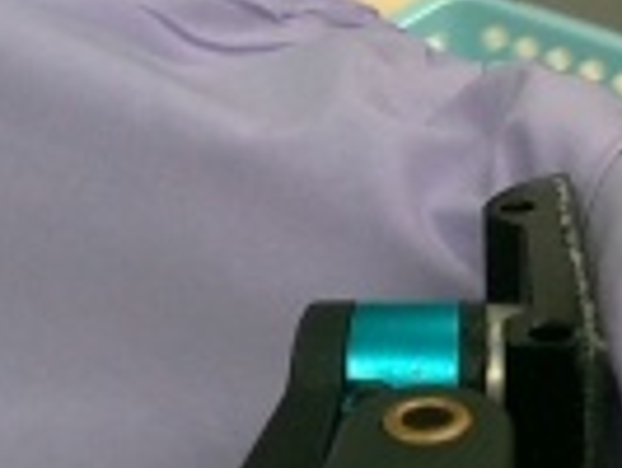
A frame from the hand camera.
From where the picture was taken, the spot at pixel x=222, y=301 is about 0.125m away.
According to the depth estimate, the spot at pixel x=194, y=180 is 0.131m from the camera.
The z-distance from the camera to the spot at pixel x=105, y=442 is 0.127m.
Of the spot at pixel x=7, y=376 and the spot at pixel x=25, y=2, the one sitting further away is the spot at pixel x=25, y=2.
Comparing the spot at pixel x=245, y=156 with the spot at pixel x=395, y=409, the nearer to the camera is the spot at pixel x=395, y=409.
